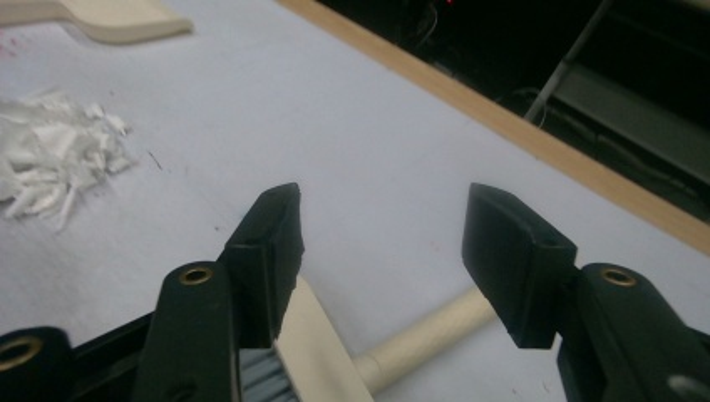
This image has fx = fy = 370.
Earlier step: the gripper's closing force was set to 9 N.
What depth would a depth sensor at the camera report for the spot at pixel (647, 101)? about 130.8 centimeters
Of the spot at pixel (213, 272) and the spot at pixel (662, 36), which has the smaller depth? the spot at pixel (213, 272)
I'd like the distance from the camera to the spot at pixel (106, 113). about 29.9 centimeters
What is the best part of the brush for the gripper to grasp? its cylindrical handle
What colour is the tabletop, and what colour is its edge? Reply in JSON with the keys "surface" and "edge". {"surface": "white", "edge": "light brown"}
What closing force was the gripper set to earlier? 9 N
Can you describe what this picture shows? A dark two-fingered gripper is open above a pale table holding a brush with a light-coloured handle, a pile of white scraps and part of another cream-coloured object.
Determine whether the spot at pixel (359, 218) or the handle at (427, 334) is closer to the camera. the handle at (427, 334)
